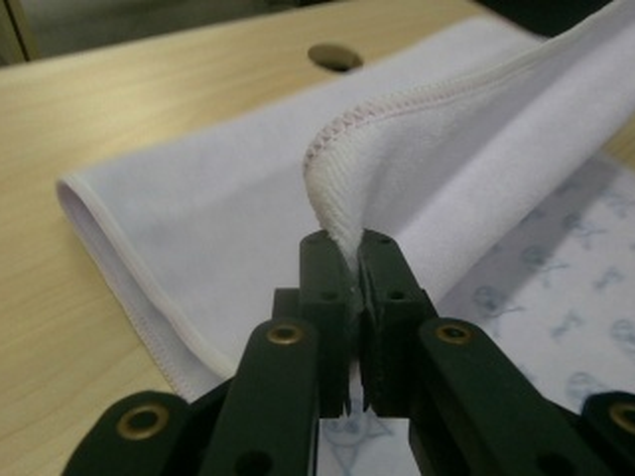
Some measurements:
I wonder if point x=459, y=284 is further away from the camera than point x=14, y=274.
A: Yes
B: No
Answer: A
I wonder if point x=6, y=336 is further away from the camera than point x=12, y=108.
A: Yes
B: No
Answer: B
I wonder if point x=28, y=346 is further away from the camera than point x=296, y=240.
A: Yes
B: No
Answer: B
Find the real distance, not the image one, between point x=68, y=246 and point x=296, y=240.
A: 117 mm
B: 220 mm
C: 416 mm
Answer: A
